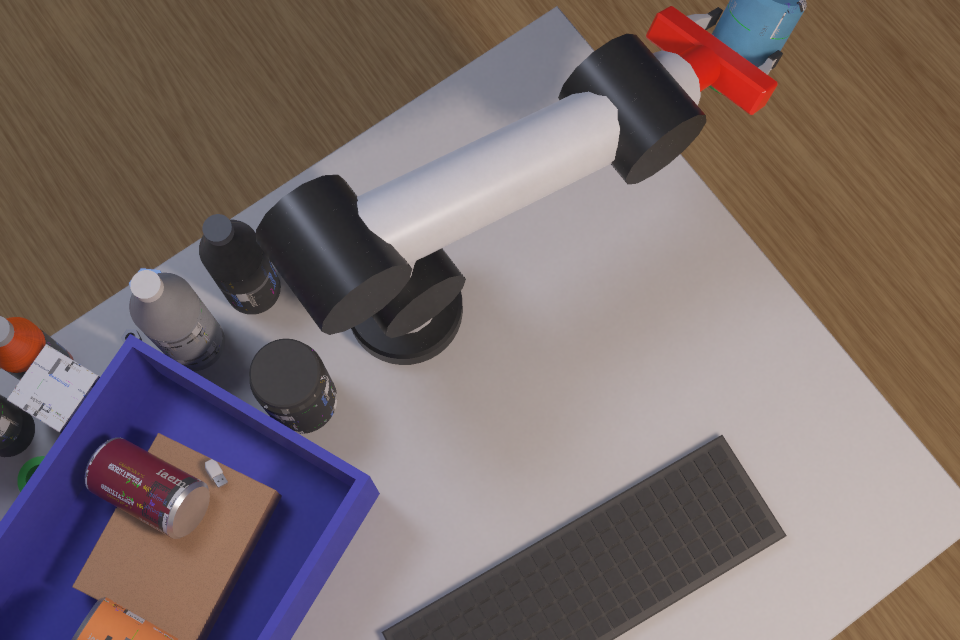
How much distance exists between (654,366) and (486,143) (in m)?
0.384

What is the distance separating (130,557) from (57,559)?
0.103m

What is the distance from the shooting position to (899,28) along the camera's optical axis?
241.5cm

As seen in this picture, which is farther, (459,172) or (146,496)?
(146,496)

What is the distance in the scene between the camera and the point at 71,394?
4.296ft

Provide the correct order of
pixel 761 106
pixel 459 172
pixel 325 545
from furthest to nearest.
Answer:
pixel 761 106, pixel 325 545, pixel 459 172

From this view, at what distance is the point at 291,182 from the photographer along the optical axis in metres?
1.503

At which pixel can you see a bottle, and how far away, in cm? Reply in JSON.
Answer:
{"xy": [175, 319], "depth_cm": 128.5}

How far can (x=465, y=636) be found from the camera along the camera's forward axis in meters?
1.334

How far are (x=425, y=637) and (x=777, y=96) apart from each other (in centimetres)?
143.5

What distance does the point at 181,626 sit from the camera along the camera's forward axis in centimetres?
131.1

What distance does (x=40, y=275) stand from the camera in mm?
2289

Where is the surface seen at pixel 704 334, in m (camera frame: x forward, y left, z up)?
(1.444, -0.260, -0.017)

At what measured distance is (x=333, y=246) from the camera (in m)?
1.117

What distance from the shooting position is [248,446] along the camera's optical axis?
140.9 cm

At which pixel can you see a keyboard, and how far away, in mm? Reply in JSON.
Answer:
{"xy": [613, 560], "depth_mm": 1358}

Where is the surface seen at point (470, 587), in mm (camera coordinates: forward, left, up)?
(1351, 10, -289)

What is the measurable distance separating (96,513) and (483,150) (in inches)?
23.93

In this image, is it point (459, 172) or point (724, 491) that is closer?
point (459, 172)
